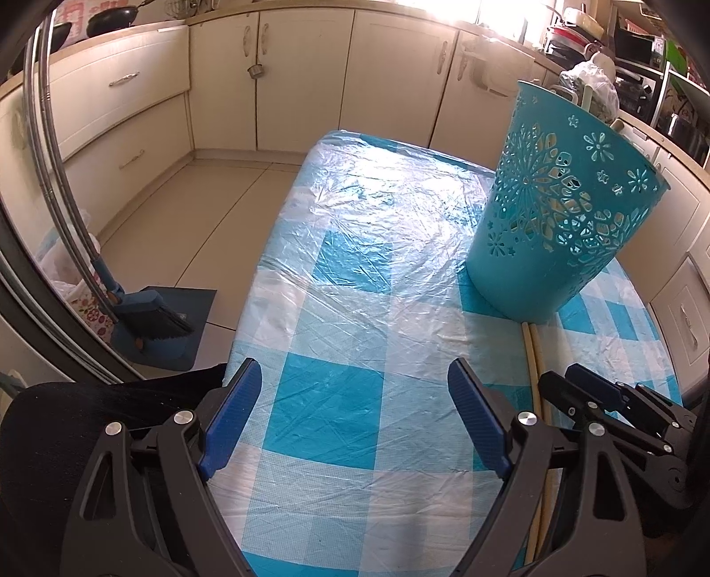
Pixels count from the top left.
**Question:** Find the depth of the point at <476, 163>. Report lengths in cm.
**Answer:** 94.6

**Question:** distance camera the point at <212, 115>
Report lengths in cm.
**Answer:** 92.6

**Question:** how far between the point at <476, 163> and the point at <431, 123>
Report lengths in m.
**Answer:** 0.251

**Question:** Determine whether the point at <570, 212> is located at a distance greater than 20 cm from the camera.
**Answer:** no

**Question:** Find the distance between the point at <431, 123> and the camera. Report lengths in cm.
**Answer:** 87.0

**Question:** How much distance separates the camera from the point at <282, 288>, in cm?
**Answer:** 17.4

